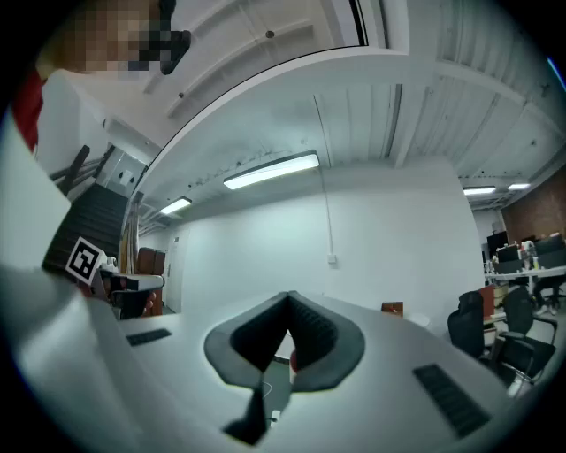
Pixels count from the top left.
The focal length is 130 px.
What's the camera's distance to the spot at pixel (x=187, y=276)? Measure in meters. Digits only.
2.287
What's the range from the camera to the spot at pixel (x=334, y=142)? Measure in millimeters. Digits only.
1415
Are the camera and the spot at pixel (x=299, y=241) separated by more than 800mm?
yes
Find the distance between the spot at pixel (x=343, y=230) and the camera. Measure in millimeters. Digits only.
1470
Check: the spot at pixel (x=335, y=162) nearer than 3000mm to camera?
yes
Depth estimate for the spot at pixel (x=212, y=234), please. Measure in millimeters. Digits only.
2323
